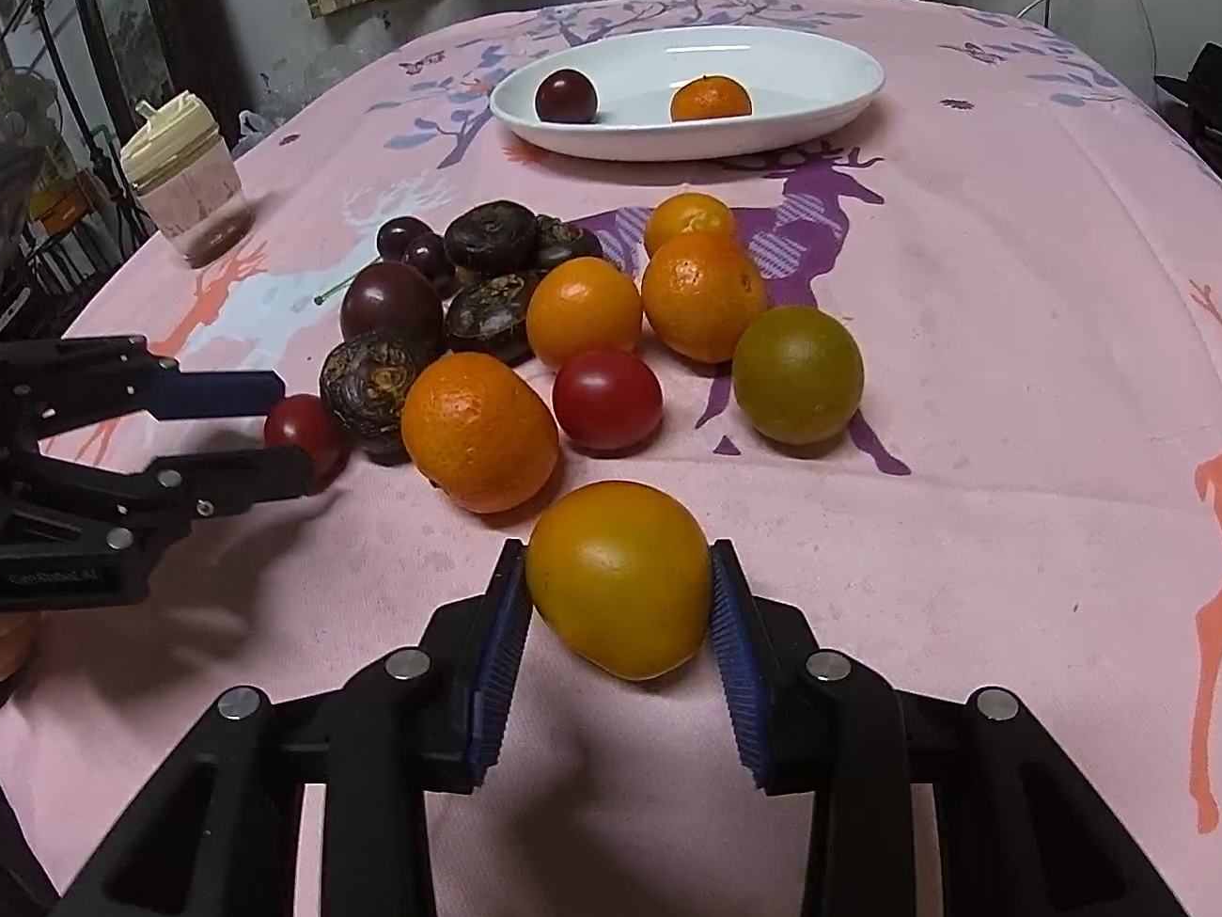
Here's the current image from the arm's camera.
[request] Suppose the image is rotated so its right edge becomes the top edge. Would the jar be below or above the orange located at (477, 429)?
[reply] below
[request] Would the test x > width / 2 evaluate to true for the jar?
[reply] no
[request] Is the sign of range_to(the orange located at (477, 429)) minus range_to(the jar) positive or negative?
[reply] negative
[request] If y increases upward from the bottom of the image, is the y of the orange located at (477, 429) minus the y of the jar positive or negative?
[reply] negative
